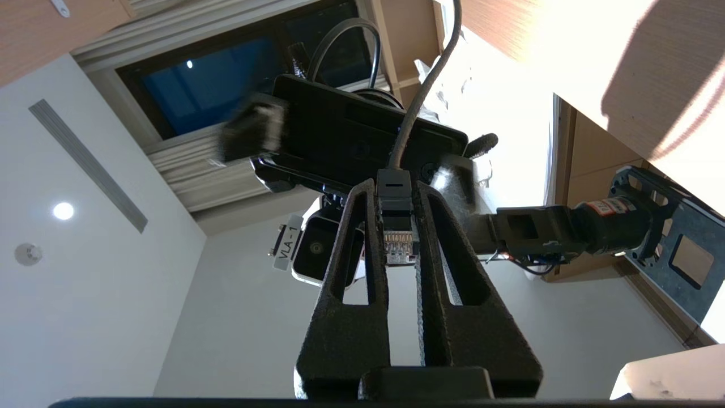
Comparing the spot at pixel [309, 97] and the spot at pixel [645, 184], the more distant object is the spot at pixel [645, 184].
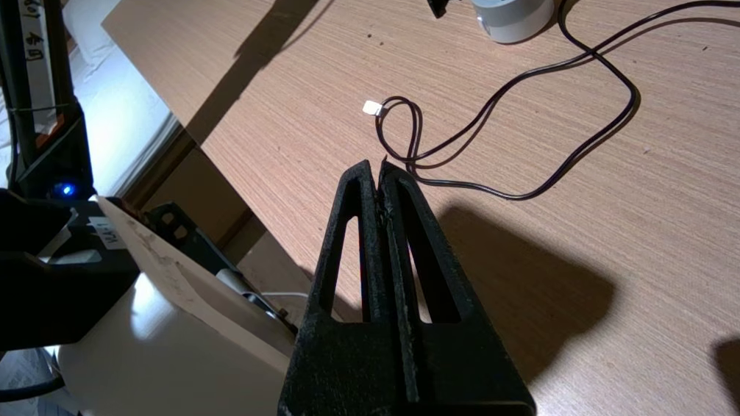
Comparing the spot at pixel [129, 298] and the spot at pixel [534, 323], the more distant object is the spot at pixel [534, 323].
